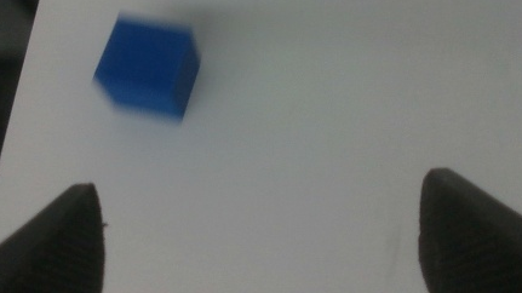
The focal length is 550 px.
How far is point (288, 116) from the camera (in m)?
0.374
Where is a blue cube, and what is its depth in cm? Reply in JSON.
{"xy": [148, 63], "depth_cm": 34.0}
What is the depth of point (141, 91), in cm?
33.6
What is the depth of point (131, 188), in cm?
35.9
